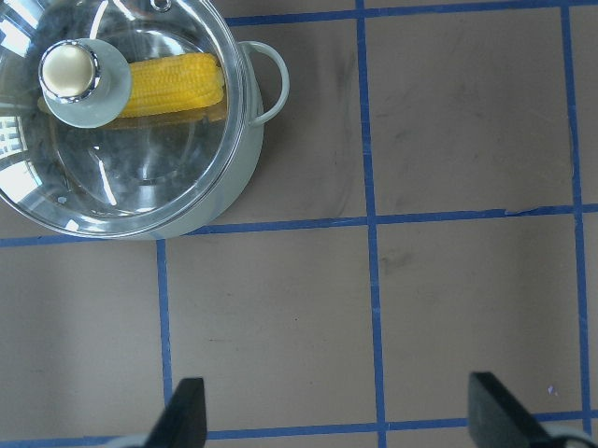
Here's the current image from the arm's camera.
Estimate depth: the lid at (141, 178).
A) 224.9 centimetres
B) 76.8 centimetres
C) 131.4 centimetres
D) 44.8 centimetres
D
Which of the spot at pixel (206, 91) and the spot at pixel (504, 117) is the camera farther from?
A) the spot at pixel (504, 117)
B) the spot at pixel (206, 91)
A
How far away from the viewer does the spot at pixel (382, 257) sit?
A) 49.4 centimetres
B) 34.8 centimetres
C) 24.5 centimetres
A
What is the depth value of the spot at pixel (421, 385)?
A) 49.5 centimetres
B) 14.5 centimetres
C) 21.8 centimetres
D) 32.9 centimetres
A
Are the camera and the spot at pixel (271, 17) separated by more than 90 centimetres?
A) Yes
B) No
B
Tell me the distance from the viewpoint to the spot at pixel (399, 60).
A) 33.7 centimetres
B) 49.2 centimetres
B
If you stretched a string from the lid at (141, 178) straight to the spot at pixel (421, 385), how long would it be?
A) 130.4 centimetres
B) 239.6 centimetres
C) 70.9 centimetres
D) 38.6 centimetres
D
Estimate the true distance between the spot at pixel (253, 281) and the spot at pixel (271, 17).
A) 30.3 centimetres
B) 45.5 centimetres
A
